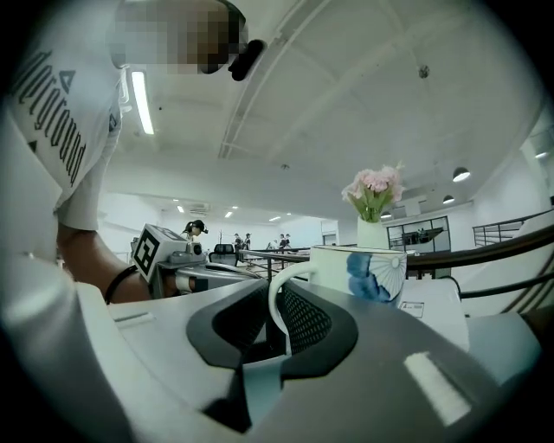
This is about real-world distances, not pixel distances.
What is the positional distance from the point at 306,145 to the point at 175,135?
3.192 metres

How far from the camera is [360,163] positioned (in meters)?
3.595

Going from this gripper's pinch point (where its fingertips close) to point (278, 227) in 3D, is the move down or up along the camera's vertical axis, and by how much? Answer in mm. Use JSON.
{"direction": "down", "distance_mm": 482}

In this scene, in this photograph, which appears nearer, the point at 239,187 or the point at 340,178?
the point at 239,187

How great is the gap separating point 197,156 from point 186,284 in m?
3.768

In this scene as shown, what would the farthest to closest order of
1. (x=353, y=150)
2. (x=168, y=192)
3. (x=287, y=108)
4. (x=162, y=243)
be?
(x=353, y=150) > (x=168, y=192) > (x=287, y=108) > (x=162, y=243)

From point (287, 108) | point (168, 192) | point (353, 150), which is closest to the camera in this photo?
point (287, 108)

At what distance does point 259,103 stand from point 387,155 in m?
3.959

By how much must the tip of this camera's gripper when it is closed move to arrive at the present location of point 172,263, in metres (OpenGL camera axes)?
(-0.144, -0.013, -0.046)

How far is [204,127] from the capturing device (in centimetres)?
224.5

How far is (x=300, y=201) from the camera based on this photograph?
4.320 metres

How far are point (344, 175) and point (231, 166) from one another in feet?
12.182

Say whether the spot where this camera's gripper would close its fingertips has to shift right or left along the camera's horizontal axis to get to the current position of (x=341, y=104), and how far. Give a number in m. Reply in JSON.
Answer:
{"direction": "right", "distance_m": 1.256}

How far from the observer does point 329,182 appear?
4.710m

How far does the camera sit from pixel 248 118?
225.1 centimetres

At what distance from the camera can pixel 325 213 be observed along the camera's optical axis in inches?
190.25

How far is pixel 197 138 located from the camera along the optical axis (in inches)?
97.14

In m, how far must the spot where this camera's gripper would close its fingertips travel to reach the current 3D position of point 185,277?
0.125

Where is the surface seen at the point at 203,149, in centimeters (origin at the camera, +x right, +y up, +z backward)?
(-186.7, 172.2, -282.9)

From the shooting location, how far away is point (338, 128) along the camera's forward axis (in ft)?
8.236

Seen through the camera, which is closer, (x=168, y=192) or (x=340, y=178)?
(x=168, y=192)

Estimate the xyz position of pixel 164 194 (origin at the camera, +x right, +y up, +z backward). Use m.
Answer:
(-2.645, 0.537, -2.454)

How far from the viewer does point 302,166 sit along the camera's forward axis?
12.732ft

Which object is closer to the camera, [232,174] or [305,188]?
[232,174]

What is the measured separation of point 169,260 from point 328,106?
10.290ft

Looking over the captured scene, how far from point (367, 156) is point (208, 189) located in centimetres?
458.8

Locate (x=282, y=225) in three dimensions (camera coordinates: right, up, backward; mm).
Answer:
(243, -404, -6504)
